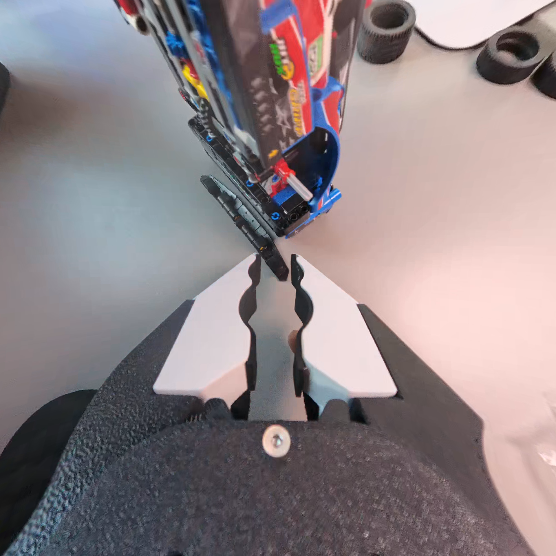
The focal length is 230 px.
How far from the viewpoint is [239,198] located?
0.615 ft

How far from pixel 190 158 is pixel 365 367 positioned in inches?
8.46

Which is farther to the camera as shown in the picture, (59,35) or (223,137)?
(59,35)

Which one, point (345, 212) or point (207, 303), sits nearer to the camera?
point (207, 303)

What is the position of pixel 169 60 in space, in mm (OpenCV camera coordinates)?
(-53, -107, 115)

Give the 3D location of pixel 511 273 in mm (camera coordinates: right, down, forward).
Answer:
(158, -3, 158)

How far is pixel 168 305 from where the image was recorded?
0.177 meters

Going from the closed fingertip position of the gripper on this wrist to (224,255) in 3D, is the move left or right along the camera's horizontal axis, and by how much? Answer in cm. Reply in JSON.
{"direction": "left", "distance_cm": 4.2}

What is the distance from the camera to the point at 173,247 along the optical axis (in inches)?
7.38

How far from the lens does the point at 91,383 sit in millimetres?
170

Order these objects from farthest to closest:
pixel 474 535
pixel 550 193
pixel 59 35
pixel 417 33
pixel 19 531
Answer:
1. pixel 59 35
2. pixel 417 33
3. pixel 550 193
4. pixel 19 531
5. pixel 474 535

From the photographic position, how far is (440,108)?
192 mm

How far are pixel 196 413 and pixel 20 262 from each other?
9.59 inches

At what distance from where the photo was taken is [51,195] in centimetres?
21.0

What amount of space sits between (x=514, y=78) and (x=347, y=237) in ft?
0.608

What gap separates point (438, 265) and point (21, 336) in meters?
0.319

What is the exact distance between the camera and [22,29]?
262 mm

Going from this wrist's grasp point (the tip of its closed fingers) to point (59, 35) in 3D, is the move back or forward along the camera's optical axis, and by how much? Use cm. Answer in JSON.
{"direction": "forward", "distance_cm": 10.2}

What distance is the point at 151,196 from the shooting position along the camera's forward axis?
7.87 inches

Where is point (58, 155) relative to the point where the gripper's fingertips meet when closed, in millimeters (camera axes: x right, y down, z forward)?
(-206, -100, 66)

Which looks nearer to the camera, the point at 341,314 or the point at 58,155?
the point at 341,314

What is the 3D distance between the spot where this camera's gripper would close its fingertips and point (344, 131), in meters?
0.130

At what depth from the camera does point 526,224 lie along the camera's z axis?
16.4 centimetres

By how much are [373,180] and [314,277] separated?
12.1 cm

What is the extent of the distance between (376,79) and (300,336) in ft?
0.798

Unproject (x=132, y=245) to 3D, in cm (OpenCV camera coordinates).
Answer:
(-12.0, -2.7, 19.1)

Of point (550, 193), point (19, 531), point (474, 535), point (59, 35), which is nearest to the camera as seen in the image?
point (474, 535)
